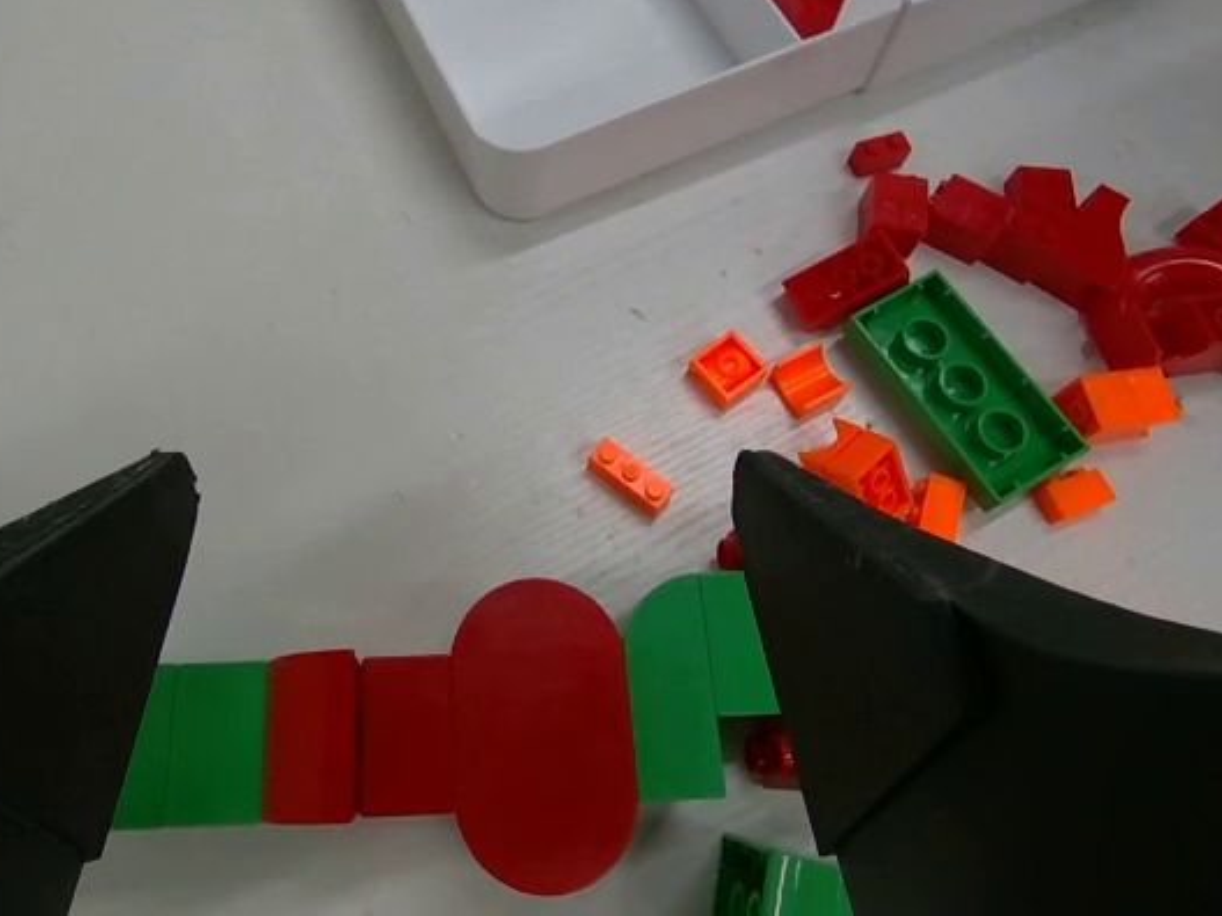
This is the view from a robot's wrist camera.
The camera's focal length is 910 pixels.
Question: Does the green brick @ (x=1007, y=439) have to move left or right to be centred horizontally in the picture?
A) right B) left
Answer: B) left

Question: If the green lego @ (x=733, y=643) stays put, which way does the green brick @ (x=1007, y=439) go to reach it, right or left?
A) left B) right
Answer: A) left

Question: Image-space vertical direction needed to move the green brick @ (x=1007, y=439) onto the green lego @ (x=733, y=643): up or down?
A) up B) down
Answer: B) down

